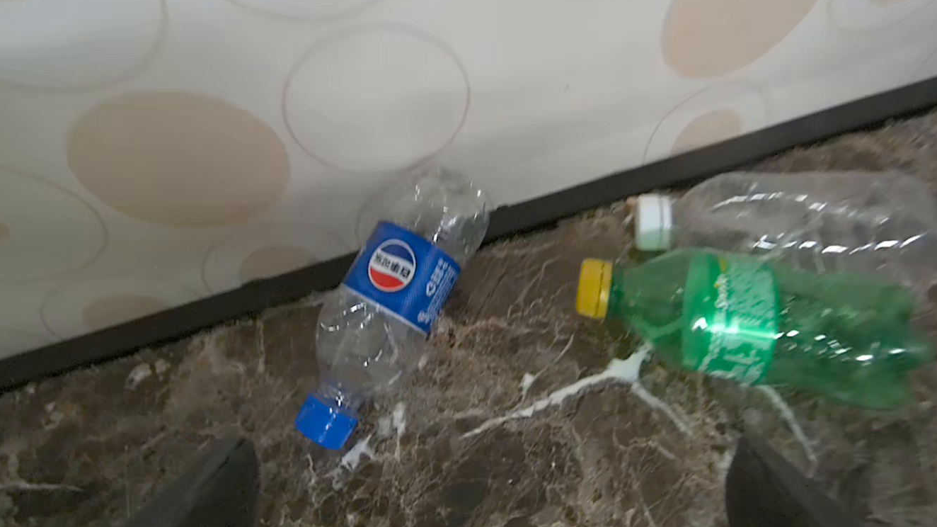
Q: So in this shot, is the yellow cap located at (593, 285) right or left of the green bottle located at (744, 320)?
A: left
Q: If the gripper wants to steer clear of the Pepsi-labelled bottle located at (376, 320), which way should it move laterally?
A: right
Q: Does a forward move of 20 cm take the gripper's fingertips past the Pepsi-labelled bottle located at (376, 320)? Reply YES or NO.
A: YES
